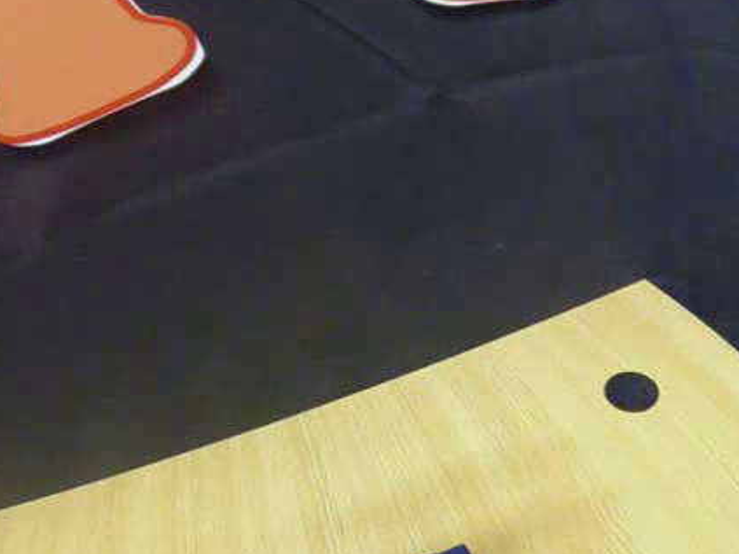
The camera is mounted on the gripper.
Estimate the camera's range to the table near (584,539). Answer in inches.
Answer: ~13.4in.
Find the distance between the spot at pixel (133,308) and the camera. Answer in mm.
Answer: ~389mm.
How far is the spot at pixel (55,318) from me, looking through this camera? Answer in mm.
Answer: ~367mm.
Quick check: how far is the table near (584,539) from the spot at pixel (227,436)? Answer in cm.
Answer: ~34.7cm.
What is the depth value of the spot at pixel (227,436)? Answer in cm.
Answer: ~50.5cm.
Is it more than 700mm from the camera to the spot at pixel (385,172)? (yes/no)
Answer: No.
